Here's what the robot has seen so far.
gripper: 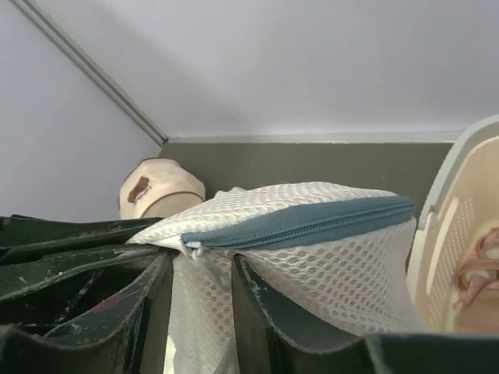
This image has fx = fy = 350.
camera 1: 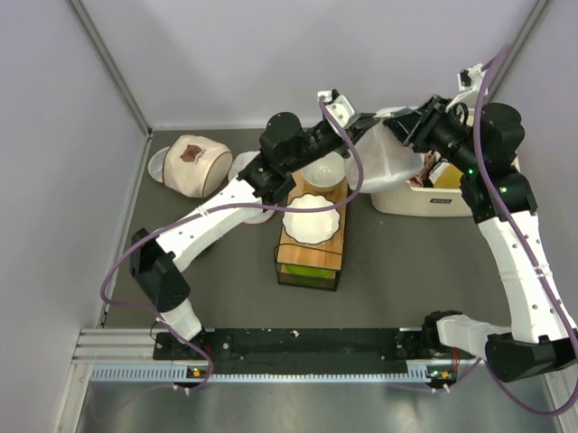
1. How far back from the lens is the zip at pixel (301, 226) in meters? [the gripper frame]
Approximately 0.137 m
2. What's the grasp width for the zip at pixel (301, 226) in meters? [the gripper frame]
Approximately 0.017 m
